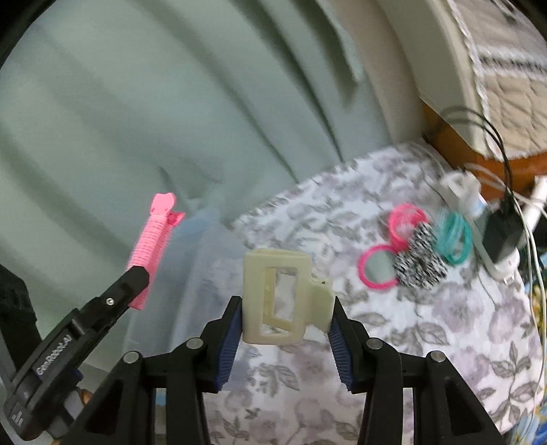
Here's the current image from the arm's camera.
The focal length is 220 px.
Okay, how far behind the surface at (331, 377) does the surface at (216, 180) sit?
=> 26.9cm, approximately.
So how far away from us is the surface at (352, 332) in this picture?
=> 7.8cm from the camera.
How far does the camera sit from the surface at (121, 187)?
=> It's roughly 43.7cm from the lens.
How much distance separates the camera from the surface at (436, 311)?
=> Looks like 20.6cm.
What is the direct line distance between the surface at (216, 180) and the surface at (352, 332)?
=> About 48.0cm.
